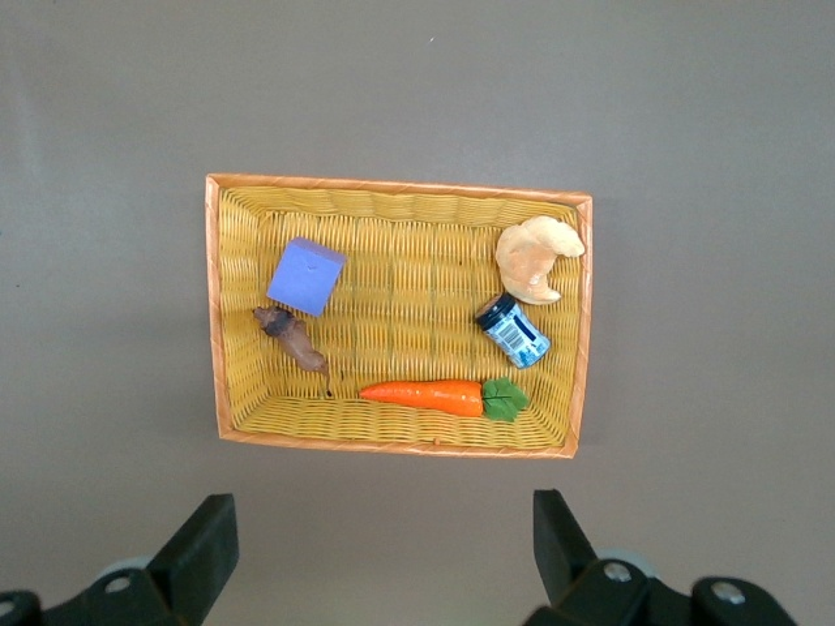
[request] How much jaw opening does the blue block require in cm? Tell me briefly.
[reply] Approximately 5.8 centimeters.
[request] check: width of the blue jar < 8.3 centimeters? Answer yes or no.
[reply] Yes.
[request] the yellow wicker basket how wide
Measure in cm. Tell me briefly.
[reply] Around 38.8 centimeters across.
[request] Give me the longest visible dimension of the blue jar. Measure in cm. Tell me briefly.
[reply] 8.3 centimeters.
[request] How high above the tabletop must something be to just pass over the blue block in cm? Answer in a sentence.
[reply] Its top is 6.6 centimeters up.
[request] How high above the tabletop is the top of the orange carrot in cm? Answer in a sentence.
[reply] It reaches 3.5 centimeters.
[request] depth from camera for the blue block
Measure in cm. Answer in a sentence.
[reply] I'd say 51.1 centimeters.
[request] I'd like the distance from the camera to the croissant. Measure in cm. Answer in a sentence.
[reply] I'd estimate 52.1 centimeters.
